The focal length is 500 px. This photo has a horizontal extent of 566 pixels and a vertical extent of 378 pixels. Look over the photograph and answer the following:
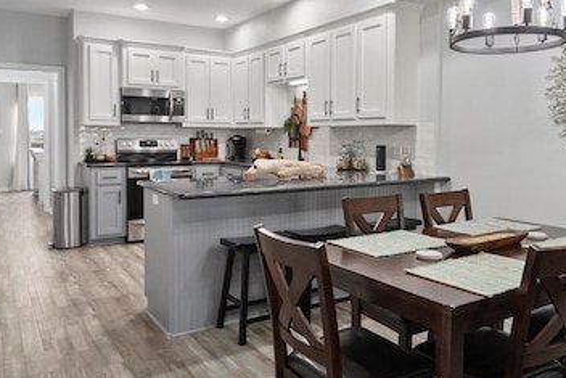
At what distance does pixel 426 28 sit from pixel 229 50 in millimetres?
3411

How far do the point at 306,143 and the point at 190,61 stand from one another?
196cm

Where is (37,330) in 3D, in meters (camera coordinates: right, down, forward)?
(-1.58, 0.90, 3.45)

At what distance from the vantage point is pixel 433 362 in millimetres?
1856

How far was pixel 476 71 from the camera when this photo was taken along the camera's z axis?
376 cm

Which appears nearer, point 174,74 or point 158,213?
point 158,213

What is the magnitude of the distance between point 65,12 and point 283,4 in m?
2.67

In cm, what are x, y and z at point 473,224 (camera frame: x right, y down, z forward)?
(105, 19, 270)

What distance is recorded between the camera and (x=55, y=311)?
12.5 feet

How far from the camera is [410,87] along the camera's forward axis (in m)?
4.24

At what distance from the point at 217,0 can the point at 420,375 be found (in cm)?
468

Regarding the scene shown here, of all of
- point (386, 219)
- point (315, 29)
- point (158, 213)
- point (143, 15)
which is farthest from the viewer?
point (143, 15)

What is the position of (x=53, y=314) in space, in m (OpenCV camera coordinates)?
(-1.61, 0.87, 3.74)

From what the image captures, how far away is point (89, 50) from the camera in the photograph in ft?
19.2

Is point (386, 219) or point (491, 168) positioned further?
point (491, 168)

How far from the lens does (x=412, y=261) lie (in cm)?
205

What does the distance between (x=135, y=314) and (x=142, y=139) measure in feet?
10.9

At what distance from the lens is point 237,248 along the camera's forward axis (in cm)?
325

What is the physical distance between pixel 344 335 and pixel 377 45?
291 cm

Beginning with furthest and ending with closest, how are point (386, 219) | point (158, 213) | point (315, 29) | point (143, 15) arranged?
point (143, 15), point (315, 29), point (158, 213), point (386, 219)

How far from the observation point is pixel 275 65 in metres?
5.80

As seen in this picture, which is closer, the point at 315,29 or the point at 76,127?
the point at 315,29

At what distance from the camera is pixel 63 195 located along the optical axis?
570cm
